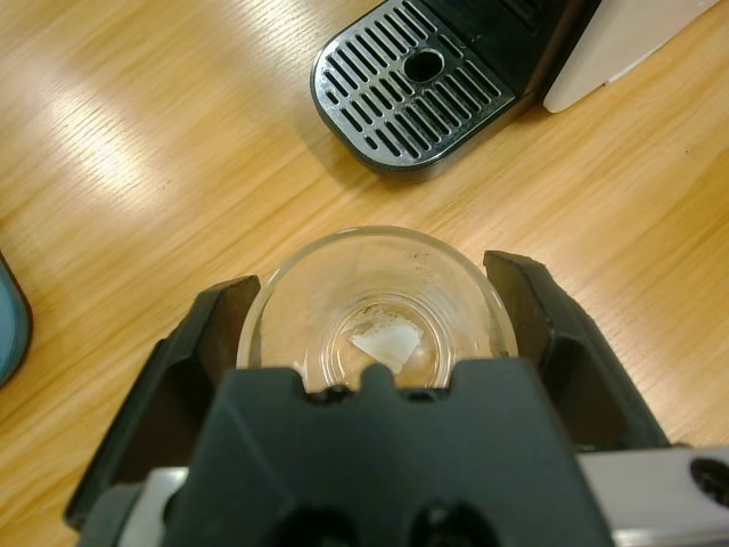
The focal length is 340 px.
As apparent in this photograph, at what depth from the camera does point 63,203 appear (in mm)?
190

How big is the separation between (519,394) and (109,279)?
21.0 centimetres

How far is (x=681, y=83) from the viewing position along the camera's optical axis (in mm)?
182

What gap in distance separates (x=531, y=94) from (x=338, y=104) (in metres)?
0.093

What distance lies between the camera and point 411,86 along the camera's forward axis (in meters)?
0.162

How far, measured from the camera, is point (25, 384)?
175mm

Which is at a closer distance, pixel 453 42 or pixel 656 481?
pixel 656 481

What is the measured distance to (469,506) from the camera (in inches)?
1.58

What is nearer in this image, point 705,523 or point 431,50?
point 705,523

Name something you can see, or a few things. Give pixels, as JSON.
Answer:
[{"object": "glass", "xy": [376, 313]}]

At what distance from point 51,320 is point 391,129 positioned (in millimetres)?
205

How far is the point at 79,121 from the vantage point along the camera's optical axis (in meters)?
0.198

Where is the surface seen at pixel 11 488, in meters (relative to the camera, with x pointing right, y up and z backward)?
(-0.187, -0.100, -0.166)

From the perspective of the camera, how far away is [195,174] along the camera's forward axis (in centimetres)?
18.9

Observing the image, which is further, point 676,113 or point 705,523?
point 676,113

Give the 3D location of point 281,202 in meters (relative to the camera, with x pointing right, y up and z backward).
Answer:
(-0.049, 0.051, -0.183)

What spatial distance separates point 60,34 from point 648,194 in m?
0.368

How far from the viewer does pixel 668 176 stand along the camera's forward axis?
0.174m
